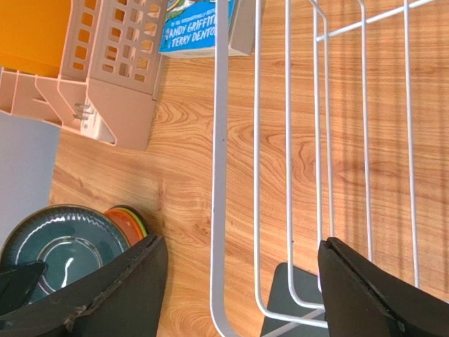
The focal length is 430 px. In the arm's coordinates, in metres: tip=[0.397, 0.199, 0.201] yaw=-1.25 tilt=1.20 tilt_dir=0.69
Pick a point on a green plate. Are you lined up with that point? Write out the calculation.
Green plate: pixel (65, 236)
Going straight down, the gripper lands at: (433, 254)
Gap right in the picture ~ -0.348 m
Gap up in the picture ~ 0.027 m
Picture right, in the arm's axes = (cos(yaw), sin(yaw)) = (cos(-1.25), sin(-1.25)) = (0.315, -0.949)
Picture up, in the arm's axes = (-sin(yaw), cos(yaw)) = (0.949, 0.315)
Move = gap right * picture right + gap up * picture up = -0.348 * (0.315, -0.949) + 0.027 * (0.949, 0.315) = (-0.084, 0.339) m
New position = tip + move = (0.397, 0.199) + (-0.084, 0.339) = (0.313, 0.538) m
Length of the move = sqrt((-0.084)**2 + 0.339**2) = 0.349 m
Lined up (within 0.02 m)? 0.349 >= 0.02, so no
